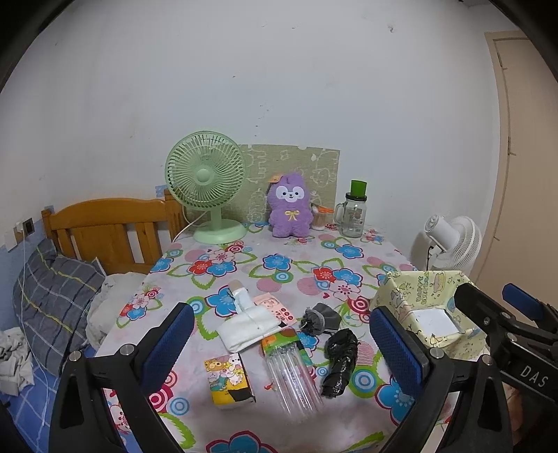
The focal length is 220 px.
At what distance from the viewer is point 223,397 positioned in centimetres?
19.8

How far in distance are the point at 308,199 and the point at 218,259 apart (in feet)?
1.14

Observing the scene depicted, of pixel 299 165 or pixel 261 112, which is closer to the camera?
pixel 261 112

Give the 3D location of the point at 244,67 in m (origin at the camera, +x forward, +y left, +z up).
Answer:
(0.545, 0.126, 0.606)

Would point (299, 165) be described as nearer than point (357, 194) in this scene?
No

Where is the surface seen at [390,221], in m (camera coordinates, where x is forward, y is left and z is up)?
(0.836, -0.468, 0.097)

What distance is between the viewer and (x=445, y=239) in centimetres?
68.8

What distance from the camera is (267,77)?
0.57 meters

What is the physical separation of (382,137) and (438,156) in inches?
12.79

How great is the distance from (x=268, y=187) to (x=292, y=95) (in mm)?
348

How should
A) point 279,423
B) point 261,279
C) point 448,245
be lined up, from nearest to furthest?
point 279,423 < point 261,279 < point 448,245

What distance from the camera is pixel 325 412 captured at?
7.92 inches

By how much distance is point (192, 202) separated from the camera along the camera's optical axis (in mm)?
533

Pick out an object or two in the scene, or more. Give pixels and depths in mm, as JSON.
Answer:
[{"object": "white folded cloth", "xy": [249, 328], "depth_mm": 288}, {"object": "crinkly black bag", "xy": [340, 360], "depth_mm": 236}, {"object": "grey fuzzy pouch", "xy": [319, 319], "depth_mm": 312}, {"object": "small tissue pack", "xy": [230, 381], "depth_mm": 220}, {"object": "table", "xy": [243, 258], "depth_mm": 547}]

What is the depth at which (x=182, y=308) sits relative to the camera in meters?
0.10

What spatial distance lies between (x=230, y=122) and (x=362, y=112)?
0.48m

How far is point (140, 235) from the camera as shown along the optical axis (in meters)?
0.74

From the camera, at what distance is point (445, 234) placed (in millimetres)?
682
